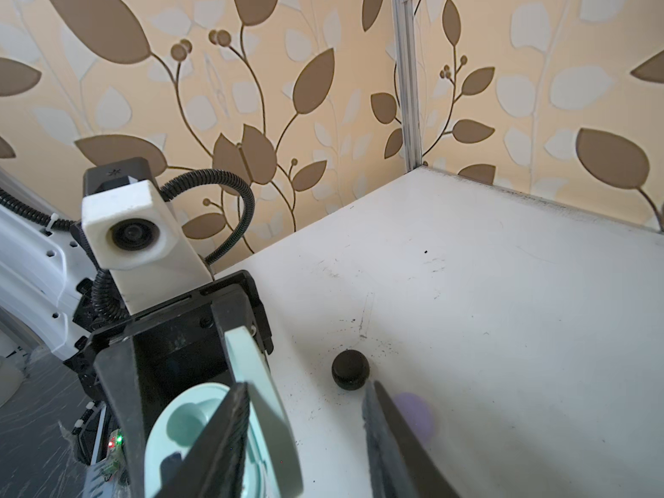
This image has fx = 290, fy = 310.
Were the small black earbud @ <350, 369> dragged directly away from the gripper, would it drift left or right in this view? Right
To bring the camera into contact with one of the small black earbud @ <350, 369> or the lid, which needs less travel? The lid
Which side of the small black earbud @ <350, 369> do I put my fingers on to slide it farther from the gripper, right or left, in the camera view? Left
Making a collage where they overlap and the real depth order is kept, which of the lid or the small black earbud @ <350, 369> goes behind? The small black earbud
